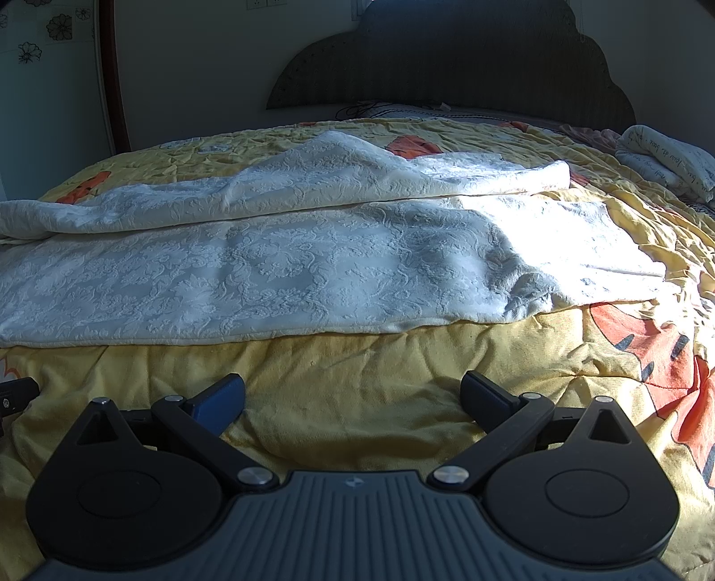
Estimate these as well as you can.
Q: From the camera, how far is the spot at pixel (524, 333)?
(a) 16.6 cm
(b) 9.0 cm
(c) 4.8 cm
A: a
Q: From the camera, how far is the spot at pixel (504, 459)?
(a) 12.0 cm
(b) 23.7 cm
(c) 6.1 cm
(d) 3.1 cm
A: c
Q: From the camera, how far is the spot at pixel (502, 150)?
(a) 49.1 cm
(b) 16.2 cm
(c) 28.3 cm
(d) 9.3 cm
A: a
Q: From the camera, how far is the spot at pixel (467, 99)?
(a) 127.6 cm
(b) 198.3 cm
(c) 308.1 cm
A: a
Q: From the camera, how far is the spot at pixel (336, 60)?
(a) 80.1 cm
(b) 164.4 cm
(c) 114.8 cm
(d) 235.6 cm
A: c
Q: From the camera, how far is the spot at pixel (416, 32)?
(a) 26.7 cm
(b) 53.6 cm
(c) 107.6 cm
A: c
Q: How far is it from the spot at pixel (336, 60) over to the spot at pixel (416, 32)?
(a) 37.3 cm
(b) 26.4 cm
(c) 52.6 cm
(d) 18.7 cm
A: a
